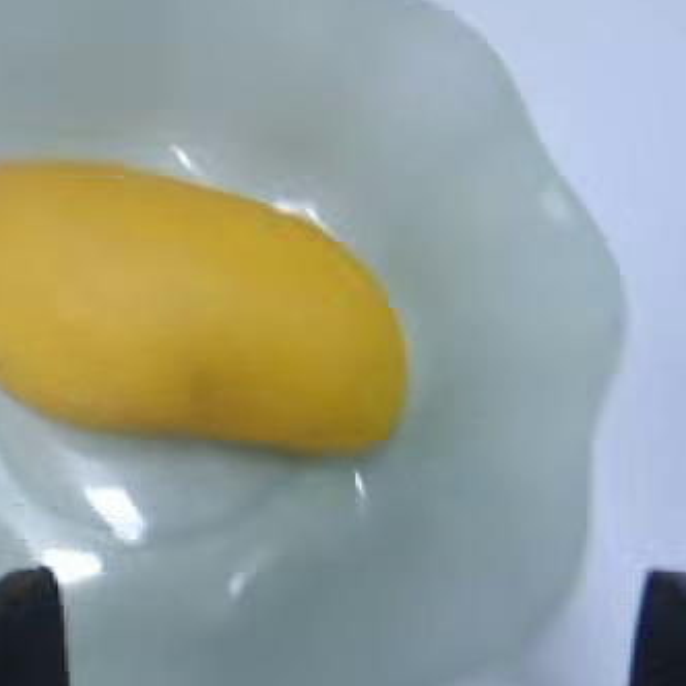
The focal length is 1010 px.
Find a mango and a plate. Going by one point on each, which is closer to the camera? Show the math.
Mango: pixel (166, 333), depth: about 21.5 cm
Plate: pixel (532, 325), depth: about 23.9 cm
Comparison: 21.5 < 23.9
Closer: mango
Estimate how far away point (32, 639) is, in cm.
10.7
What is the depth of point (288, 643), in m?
0.24
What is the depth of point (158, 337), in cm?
21.5
